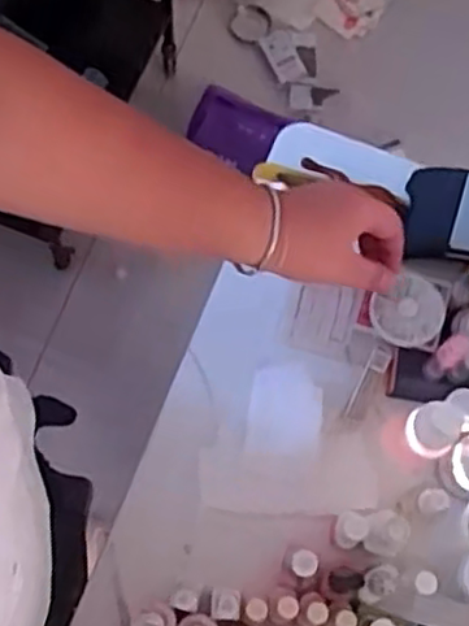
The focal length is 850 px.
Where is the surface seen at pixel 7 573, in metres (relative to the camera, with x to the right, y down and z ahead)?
(-0.110, 0.126, 0.414)

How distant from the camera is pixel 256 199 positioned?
0.561 metres

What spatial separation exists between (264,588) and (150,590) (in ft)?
0.276

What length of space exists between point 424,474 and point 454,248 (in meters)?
0.180

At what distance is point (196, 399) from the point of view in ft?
2.148

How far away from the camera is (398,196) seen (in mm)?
721

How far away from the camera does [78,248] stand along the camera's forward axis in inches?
57.97

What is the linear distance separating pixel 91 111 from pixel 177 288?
0.979 m

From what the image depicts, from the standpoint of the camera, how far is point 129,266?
1517 millimetres

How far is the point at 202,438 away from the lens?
2.123 feet

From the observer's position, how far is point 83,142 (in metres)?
0.517

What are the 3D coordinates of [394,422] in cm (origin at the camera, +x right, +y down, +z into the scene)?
(12.8, 8.8, 67.8)

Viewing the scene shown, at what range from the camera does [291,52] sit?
5.356ft

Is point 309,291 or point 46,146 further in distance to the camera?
point 309,291

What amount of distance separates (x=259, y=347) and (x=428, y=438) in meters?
0.154

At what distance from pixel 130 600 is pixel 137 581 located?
0.014 metres

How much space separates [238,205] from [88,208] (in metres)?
0.096

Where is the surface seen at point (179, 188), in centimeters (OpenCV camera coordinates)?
(-3.5, -8.0, 54.7)

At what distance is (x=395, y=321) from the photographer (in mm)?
654

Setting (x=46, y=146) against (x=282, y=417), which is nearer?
(x=46, y=146)
